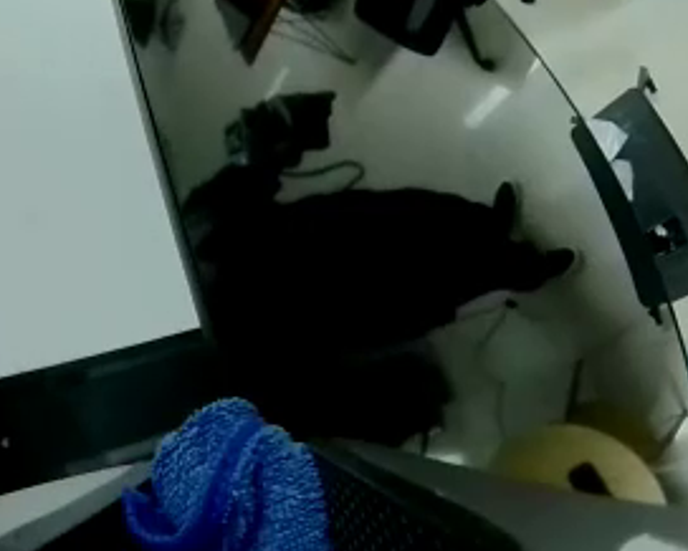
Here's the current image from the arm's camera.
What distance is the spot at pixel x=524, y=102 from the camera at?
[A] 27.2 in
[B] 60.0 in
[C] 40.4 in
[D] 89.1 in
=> [B] 60.0 in
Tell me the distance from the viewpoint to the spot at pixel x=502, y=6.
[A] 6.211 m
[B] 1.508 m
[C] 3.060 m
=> [B] 1.508 m
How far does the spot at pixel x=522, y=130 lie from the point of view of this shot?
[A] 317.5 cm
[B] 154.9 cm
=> [B] 154.9 cm
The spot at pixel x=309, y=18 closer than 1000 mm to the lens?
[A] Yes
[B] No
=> [B] No
